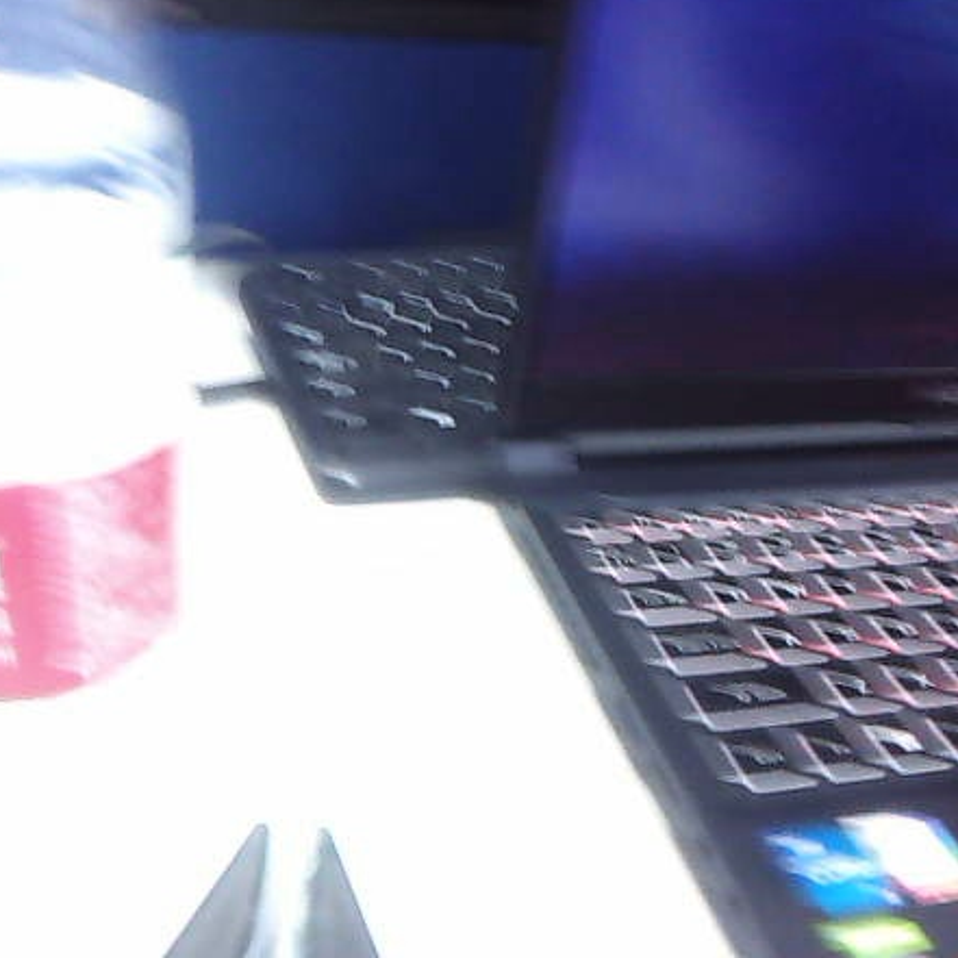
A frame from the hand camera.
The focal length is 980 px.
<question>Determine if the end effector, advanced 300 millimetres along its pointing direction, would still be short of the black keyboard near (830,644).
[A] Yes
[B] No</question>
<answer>[B] No</answer>
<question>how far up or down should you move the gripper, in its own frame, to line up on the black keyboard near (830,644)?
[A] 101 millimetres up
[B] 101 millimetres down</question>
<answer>[B] 101 millimetres down</answer>
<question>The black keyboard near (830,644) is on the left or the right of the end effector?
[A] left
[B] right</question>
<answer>[B] right</answer>
